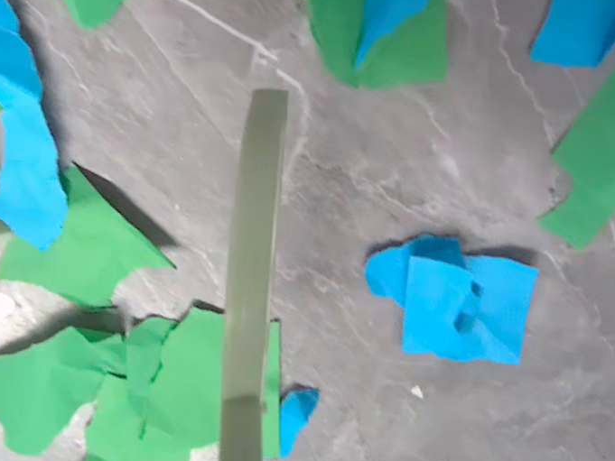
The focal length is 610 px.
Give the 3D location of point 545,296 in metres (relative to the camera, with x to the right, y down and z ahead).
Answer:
(0.096, 0.025, 0.272)

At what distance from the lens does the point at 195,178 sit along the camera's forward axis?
23.1cm

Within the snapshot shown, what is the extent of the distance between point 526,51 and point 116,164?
16.2 cm

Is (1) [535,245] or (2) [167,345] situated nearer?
(2) [167,345]

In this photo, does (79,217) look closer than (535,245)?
Yes

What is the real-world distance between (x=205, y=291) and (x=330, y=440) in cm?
8.3

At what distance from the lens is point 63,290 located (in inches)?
9.12

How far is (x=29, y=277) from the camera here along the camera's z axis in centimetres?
22.8

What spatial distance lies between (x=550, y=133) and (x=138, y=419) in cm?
19.7

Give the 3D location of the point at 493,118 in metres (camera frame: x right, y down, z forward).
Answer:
(0.071, -0.042, 0.249)

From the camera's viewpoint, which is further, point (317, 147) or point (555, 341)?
point (555, 341)

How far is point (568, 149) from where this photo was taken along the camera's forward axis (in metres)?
0.257

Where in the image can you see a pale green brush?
(254, 235)

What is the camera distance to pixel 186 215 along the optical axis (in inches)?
9.22

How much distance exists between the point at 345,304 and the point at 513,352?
7.1 centimetres

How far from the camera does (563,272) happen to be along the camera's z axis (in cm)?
27.1

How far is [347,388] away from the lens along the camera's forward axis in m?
0.265

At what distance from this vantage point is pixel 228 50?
0.223 metres
